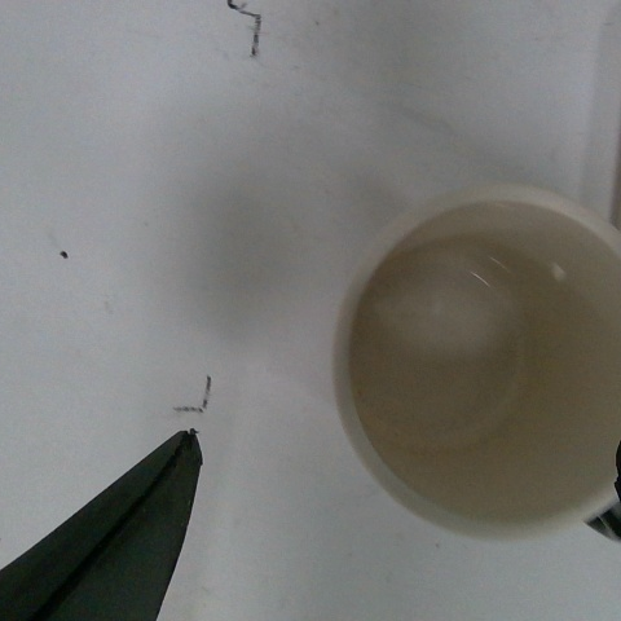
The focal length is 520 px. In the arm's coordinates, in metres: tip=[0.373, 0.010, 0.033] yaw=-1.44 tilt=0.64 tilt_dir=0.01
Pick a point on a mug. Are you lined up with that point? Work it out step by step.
Mug: pixel (502, 337)
Spot straight below the gripper: (374, 415)
Error right in the image ≈ 0.067 m
Error up in the image ≈ 0.028 m
Image right, in the arm's axes = (cos(yaw), sin(yaw)) = (cos(-1.44), sin(-1.44)) = (0.130, -0.991)
Image up, in the arm's axes = (-sin(yaw), cos(yaw)) = (0.991, 0.130)
Move = error right × image right + error up × image up = 0.067 × (0.130, -0.991) + 0.028 × (0.991, 0.130) = (0.036, -0.063) m
New position = tip + move = (0.373, 0.010) + (0.036, -0.063) = (0.409, -0.053) m
Distance to move = √(0.036² + (-0.063)²) = 0.073 m
Lined up (within 0.02 m)? 0.073 ≥ 0.02, so no
